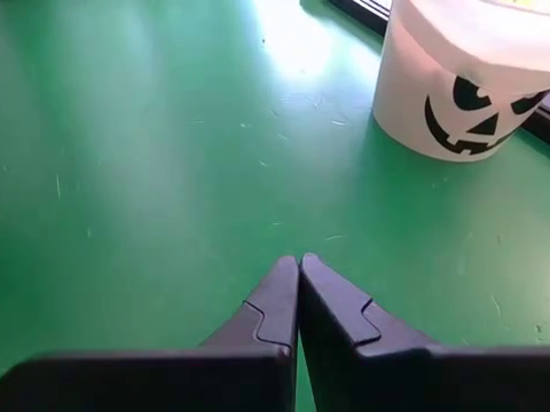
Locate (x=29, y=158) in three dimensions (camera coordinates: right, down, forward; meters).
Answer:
(-0.165, -0.032, 0.243)

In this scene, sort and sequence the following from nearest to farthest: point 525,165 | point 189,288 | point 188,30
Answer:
point 189,288
point 525,165
point 188,30

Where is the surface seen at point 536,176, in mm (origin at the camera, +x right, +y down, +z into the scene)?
(204, -23, 293)

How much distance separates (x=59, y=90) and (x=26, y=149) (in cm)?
7.5

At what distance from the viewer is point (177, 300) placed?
0.188m

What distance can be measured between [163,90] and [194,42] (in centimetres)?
9.9

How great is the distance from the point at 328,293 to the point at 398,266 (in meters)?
0.155

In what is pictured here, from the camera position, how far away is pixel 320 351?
0.078 metres

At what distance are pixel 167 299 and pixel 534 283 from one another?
0.694ft

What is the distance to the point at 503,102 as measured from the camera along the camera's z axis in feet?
0.795

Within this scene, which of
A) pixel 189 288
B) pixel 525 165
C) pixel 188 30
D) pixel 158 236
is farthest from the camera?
pixel 188 30

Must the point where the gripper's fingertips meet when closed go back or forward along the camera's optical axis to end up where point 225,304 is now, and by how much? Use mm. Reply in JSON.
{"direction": "forward", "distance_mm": 80}

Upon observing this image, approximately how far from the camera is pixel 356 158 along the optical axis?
0.929 ft

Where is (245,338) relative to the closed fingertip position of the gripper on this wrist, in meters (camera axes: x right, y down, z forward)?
(-0.013, 0.002, -0.049)

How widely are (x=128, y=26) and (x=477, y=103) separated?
13.65 inches

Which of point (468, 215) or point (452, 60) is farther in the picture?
point (468, 215)

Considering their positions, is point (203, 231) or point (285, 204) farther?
point (285, 204)

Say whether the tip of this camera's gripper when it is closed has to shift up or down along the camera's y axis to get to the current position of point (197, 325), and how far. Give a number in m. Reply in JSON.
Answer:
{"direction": "down", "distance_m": 0.039}

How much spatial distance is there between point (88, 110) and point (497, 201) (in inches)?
12.35

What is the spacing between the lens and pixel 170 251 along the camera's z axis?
0.208 metres

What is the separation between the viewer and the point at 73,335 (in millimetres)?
170

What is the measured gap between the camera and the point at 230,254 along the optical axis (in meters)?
0.211

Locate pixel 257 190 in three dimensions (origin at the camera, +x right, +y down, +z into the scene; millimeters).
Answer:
(-12, -10, 247)

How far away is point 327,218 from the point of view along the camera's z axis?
0.239m

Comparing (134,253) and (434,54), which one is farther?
(434,54)

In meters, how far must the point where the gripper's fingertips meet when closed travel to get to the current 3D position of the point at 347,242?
0.124

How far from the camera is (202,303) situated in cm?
18.9
